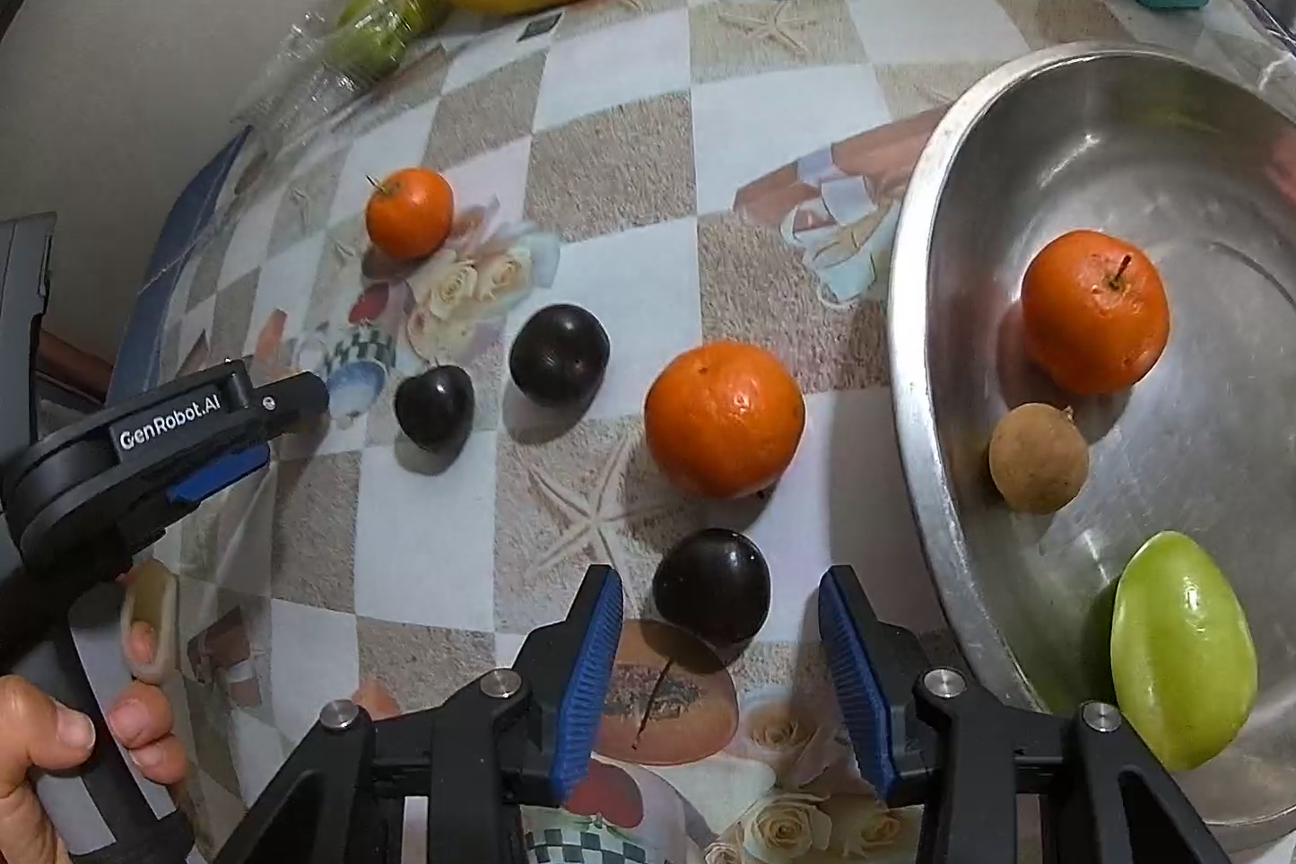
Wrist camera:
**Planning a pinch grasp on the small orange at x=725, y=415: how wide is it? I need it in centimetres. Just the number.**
3.5

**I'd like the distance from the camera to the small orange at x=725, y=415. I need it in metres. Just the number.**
0.113

